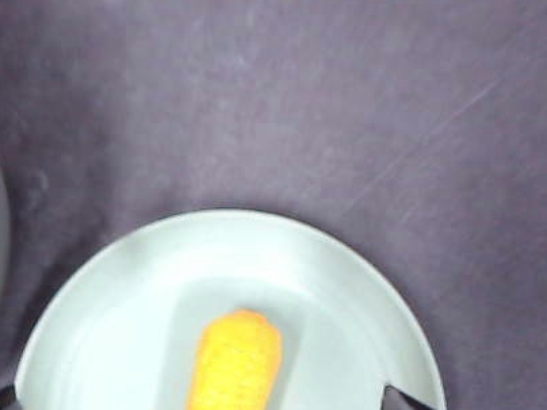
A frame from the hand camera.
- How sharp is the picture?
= It is rather soft and grainy, with little fine detail.
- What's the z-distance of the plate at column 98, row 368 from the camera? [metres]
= 0.314
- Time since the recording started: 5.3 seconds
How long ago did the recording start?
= 5.3 seconds
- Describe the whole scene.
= A pale, round plate sits on a dark purplish-grey surface, with a yellow-orange, elongated object on it. The plate is cut off by the bottom of the photo, and a sliver of another pale object shows at the left edge.
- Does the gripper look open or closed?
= It looks open, with dark tips showing far apart near the bottom corners.
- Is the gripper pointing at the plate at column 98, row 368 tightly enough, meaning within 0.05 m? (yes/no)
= no
